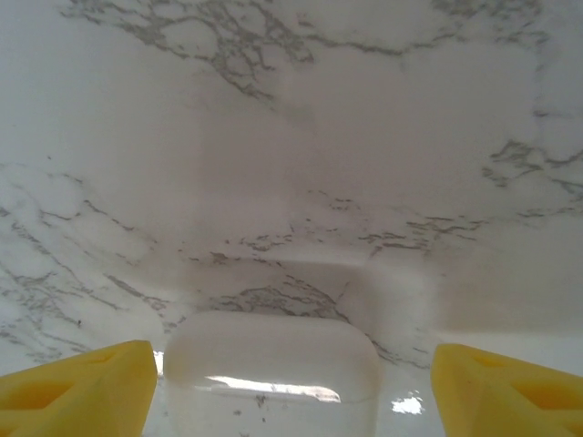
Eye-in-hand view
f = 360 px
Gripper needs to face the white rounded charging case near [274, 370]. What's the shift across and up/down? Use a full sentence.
To point right at the white rounded charging case near [274, 370], I need to shift 0.2 in to the left and 0.1 in down.
